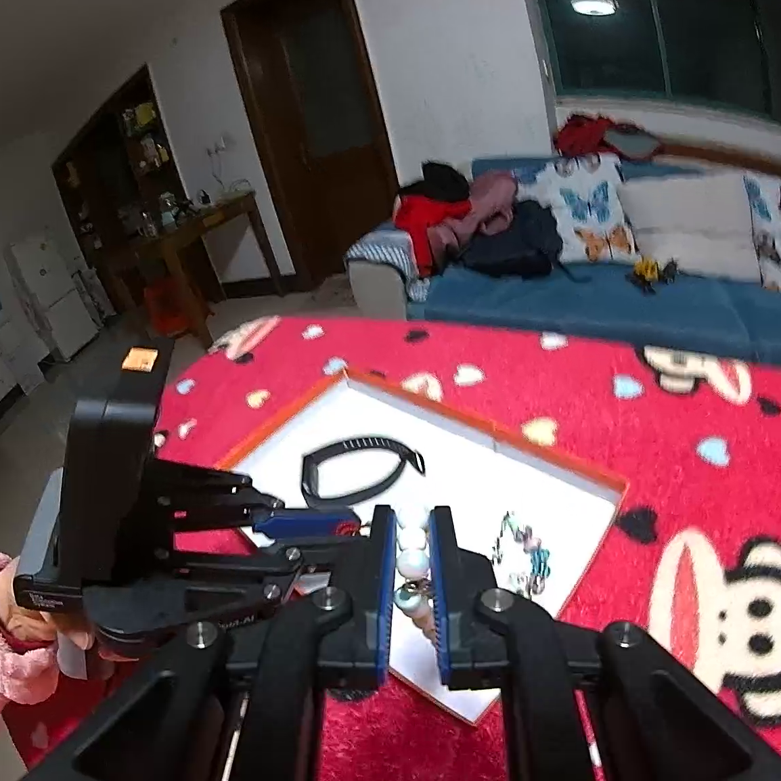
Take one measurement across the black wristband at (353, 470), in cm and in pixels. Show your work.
True size: about 9.7 cm
Endpoints: (301, 488), (413, 450)
Apparent size = sqrt((413 - 301)^2 + (488 - 450)^2) = 118 px
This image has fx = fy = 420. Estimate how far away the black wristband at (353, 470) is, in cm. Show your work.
Depth = focal length * true size / apparent size = 420 * 9.7 / 118 = 34.5 cm
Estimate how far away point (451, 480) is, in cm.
32.6
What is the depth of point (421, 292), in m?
1.36
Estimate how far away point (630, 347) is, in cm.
41.5
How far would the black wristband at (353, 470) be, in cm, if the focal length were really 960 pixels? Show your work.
Depth = focal length * true size / apparent size = 960 * 9.7 / 118 = 78.9 cm
